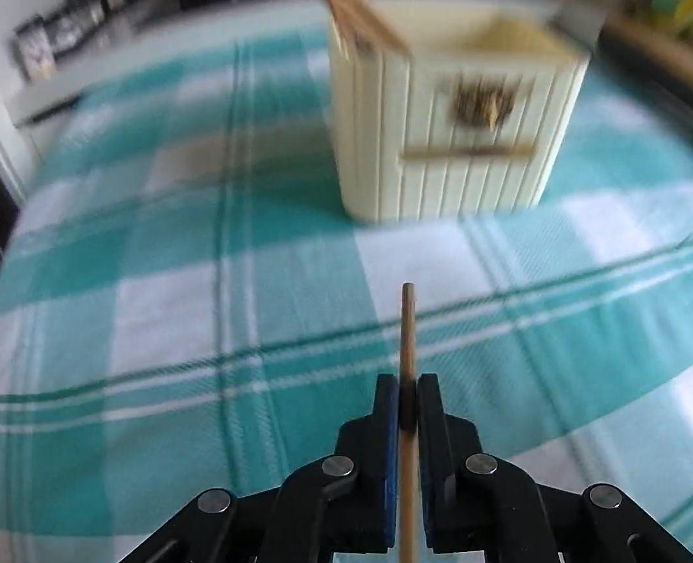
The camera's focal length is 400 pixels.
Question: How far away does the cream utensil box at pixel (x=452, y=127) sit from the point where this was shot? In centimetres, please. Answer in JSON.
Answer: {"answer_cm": 21.9}

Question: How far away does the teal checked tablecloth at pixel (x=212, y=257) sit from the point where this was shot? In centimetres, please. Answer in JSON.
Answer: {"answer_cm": 27.2}

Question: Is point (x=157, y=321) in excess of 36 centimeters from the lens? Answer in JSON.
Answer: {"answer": false}

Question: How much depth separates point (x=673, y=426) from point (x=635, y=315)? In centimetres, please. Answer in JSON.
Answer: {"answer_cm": 5.1}

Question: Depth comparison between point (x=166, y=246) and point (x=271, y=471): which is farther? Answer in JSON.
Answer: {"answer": "point (x=166, y=246)"}

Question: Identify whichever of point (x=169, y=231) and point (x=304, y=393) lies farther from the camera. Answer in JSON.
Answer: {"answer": "point (x=169, y=231)"}

